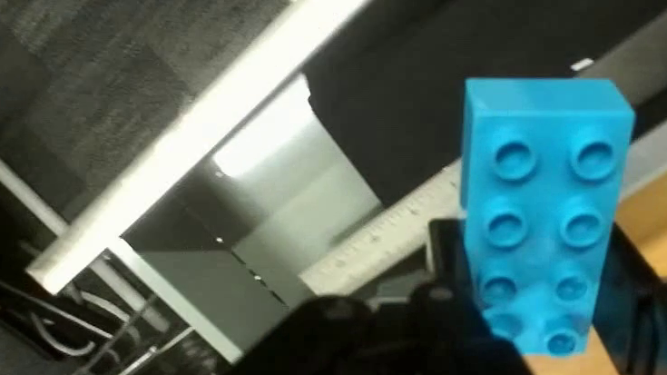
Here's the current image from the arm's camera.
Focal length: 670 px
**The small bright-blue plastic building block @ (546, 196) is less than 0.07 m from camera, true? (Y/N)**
N

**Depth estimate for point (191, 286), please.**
Somewhere near 0.362 m.

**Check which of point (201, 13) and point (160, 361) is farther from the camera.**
point (201, 13)

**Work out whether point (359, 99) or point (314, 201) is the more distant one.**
That would be point (314, 201).

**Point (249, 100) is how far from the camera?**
Looks like 0.273 m.

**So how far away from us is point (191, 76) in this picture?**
Depth: 1.310 m.

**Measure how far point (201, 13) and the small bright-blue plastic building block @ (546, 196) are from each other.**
Estimated: 1.189 m.

